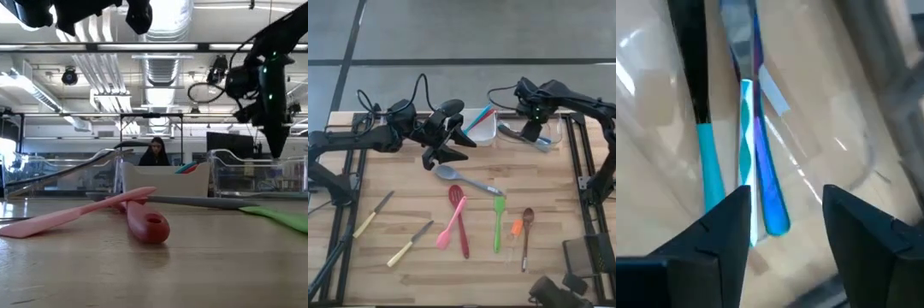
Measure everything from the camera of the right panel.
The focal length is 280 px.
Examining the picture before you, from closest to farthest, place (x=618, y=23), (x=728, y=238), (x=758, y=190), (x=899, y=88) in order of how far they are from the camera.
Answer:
(x=728, y=238) < (x=618, y=23) < (x=899, y=88) < (x=758, y=190)

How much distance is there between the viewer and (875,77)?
7.26 inches

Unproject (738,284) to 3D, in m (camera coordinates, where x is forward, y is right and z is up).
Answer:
(0.082, -0.009, -0.038)

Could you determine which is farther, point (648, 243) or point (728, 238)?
point (648, 243)

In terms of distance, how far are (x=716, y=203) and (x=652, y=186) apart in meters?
0.045

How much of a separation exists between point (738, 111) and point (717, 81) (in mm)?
23

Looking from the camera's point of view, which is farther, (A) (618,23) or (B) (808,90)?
(B) (808,90)

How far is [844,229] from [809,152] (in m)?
0.123

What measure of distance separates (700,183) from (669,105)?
0.190ft

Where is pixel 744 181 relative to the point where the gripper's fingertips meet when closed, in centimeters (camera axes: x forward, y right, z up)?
(8.4, -2.6, -0.1)

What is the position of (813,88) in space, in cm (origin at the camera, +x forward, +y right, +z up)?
(19.1, 3.0, 4.5)

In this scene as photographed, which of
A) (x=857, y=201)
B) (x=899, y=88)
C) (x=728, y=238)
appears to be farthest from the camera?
(x=899, y=88)

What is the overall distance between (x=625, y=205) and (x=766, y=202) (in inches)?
3.87

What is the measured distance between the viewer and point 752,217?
204 millimetres

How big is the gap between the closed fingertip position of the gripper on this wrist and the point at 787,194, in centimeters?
10.5

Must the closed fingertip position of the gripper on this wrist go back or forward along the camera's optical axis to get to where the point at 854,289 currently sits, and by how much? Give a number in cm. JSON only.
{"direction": "back", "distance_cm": 2.9}

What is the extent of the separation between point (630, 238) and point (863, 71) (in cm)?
20.2

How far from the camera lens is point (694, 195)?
19.9 cm

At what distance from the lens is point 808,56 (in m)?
0.182

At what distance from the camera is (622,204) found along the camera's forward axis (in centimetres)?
18.9

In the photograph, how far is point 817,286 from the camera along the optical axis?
9.99 inches

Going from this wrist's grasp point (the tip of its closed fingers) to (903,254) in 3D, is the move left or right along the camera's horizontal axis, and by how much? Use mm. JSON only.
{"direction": "right", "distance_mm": 19}

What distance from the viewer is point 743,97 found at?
6.90 inches

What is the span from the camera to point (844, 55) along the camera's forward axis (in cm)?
18.7

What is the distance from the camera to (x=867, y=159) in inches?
8.63

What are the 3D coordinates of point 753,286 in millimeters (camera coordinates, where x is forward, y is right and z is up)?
(239, -14, -114)

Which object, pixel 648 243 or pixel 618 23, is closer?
pixel 618 23
